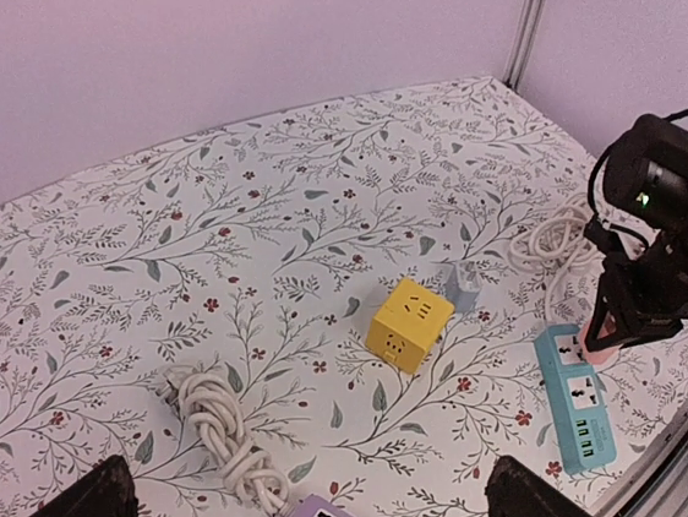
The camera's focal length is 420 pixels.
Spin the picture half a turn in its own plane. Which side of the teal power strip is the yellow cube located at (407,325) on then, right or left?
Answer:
right
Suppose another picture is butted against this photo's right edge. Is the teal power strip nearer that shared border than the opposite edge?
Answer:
yes
